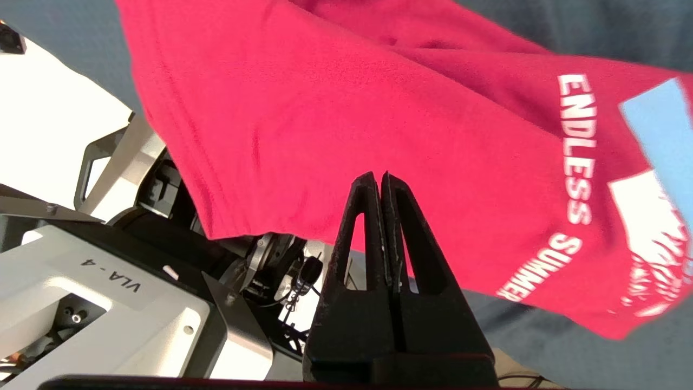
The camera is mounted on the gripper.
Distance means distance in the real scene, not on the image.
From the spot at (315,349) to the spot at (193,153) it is 16.0 cm.
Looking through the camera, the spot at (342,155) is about 16.6 cm away.
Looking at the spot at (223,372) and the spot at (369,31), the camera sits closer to the spot at (369,31).
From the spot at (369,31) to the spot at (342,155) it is 6.3 cm.
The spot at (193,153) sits 19.6 cm from the camera.
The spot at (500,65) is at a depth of 15.0 cm.
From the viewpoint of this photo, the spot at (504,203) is 15.4 cm away.
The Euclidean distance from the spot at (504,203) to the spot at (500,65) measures 6.0 cm.
